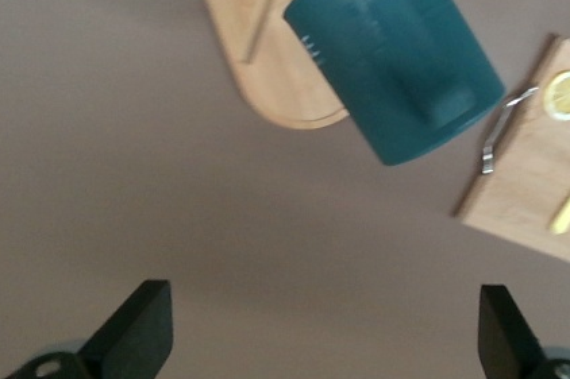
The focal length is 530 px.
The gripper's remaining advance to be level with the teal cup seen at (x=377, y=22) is 69 mm.
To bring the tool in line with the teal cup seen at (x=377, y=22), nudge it right.
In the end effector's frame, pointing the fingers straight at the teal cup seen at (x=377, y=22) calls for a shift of 18 mm right and 97 mm up.
